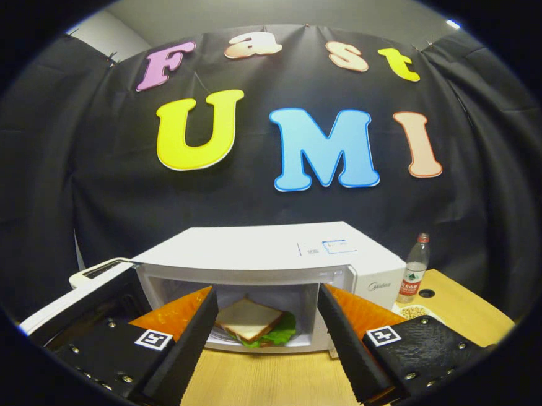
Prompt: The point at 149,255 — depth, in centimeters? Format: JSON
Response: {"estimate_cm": 26.6}

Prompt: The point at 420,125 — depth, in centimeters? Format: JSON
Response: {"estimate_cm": 57.5}

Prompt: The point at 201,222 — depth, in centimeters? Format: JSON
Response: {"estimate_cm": 61.2}

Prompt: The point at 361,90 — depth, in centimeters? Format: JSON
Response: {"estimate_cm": 58.7}

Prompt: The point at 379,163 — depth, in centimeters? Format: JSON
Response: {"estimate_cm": 59.3}

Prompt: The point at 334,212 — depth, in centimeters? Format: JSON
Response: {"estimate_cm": 60.4}

